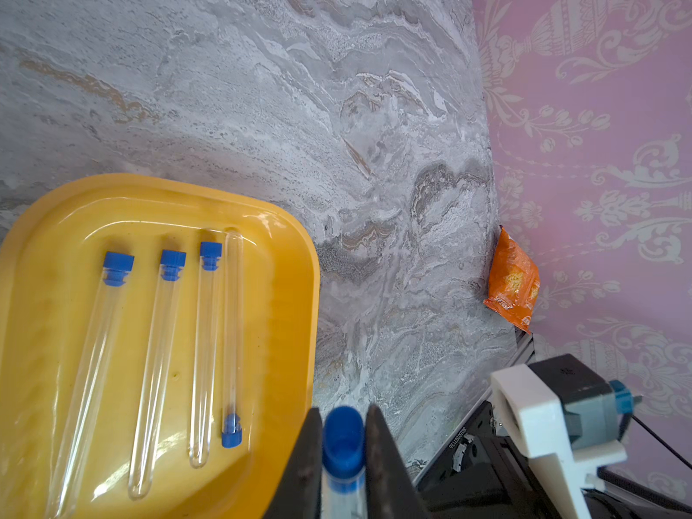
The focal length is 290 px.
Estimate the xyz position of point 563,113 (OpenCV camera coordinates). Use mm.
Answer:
(369, -231, 491)

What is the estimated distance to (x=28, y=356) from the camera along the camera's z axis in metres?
0.153

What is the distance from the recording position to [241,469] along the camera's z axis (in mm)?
249

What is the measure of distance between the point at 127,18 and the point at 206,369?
0.802ft

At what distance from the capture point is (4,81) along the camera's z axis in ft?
0.543

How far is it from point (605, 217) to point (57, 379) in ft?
2.305

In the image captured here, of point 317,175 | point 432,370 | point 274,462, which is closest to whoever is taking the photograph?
point 274,462

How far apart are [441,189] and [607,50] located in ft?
1.043

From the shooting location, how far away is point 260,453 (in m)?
0.252

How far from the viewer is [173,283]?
0.213 meters

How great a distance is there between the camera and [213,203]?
18.8cm

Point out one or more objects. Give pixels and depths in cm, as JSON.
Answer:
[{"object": "yellow plastic tray", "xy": [14, 269], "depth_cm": 12.5}]

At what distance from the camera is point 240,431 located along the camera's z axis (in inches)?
9.45

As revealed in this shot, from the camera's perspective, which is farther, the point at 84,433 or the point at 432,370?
the point at 432,370

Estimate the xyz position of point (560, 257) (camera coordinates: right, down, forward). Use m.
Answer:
(0.410, -0.004, 0.558)

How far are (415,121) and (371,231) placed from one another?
163 millimetres

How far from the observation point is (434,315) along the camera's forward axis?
422mm

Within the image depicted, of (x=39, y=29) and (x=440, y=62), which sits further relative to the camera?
(x=440, y=62)
